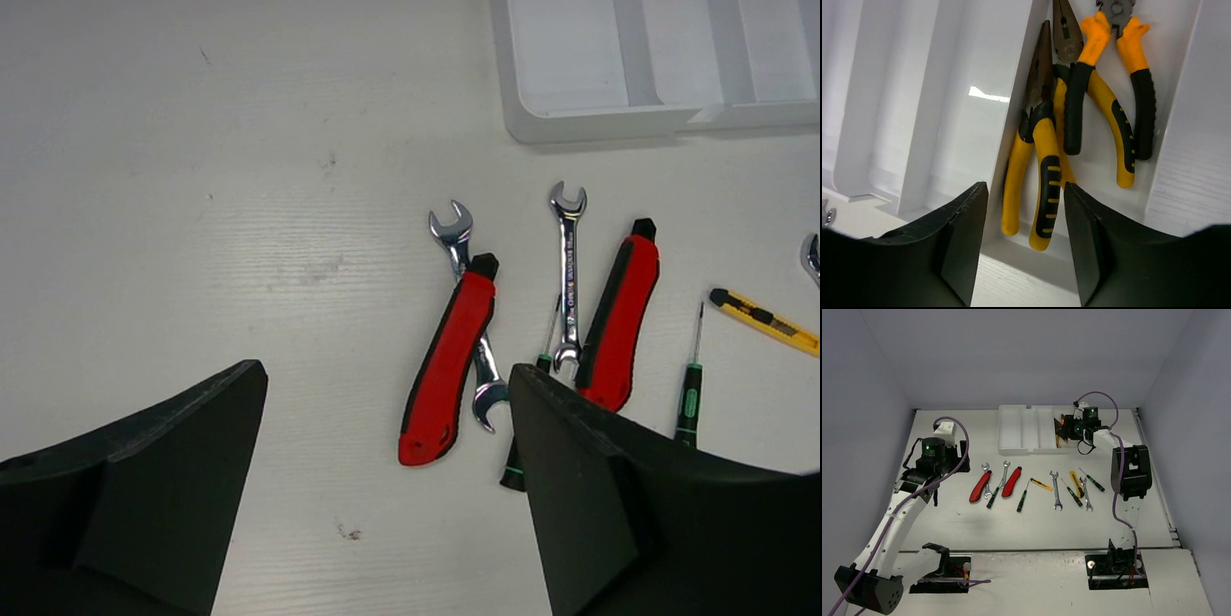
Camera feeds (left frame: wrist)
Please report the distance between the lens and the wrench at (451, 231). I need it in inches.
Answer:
Looks like 14.8 inches.
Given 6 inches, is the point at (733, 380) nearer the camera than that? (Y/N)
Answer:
N.
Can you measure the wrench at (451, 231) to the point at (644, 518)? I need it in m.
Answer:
Somewhere around 0.320 metres.
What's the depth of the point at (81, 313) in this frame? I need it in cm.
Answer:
Roughly 35.9 centimetres.
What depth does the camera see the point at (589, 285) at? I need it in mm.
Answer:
Maybe 377 millimetres.
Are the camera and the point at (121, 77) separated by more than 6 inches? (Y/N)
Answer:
Y.
